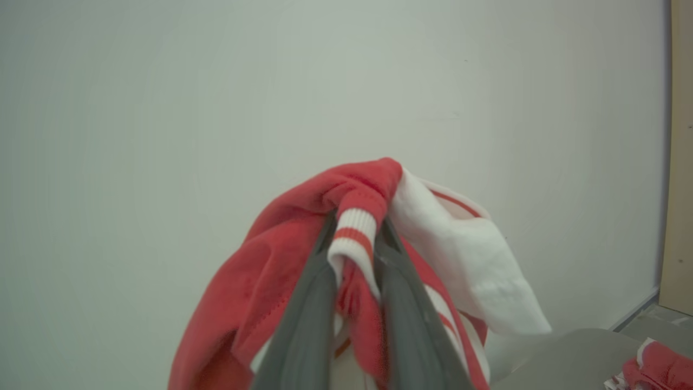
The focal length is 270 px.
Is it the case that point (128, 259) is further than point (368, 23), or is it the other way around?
point (368, 23)

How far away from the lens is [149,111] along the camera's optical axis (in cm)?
34.1

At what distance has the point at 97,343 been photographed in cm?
34.4

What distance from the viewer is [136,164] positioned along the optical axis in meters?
0.35

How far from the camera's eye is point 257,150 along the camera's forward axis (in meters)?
0.39

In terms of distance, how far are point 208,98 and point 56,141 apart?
198 mm

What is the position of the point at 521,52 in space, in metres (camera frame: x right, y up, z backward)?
(0.369, 0.324, -0.531)

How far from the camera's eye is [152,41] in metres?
0.34

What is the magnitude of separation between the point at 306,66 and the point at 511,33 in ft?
1.45

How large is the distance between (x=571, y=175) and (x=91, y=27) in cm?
94.9

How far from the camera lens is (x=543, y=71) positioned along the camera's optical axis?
0.55 m

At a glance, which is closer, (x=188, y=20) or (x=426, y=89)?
(x=188, y=20)

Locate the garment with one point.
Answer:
[259, 281]

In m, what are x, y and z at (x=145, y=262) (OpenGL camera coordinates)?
(-0.288, -0.081, -0.365)

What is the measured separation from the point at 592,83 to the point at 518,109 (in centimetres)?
25.8

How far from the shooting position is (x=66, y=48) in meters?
0.31

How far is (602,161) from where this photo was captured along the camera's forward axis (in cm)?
64.9

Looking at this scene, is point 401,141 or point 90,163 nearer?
point 90,163
